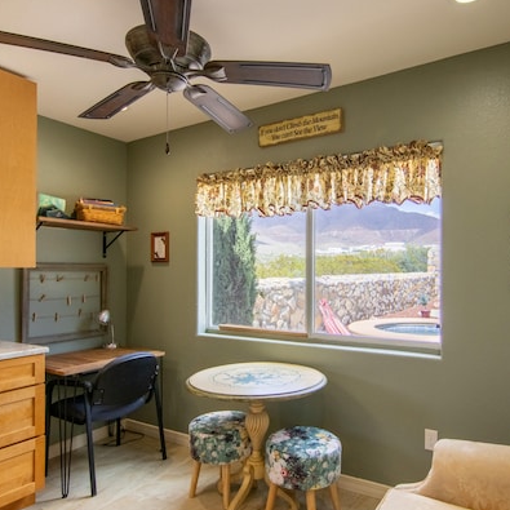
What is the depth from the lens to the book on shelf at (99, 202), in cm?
304.1
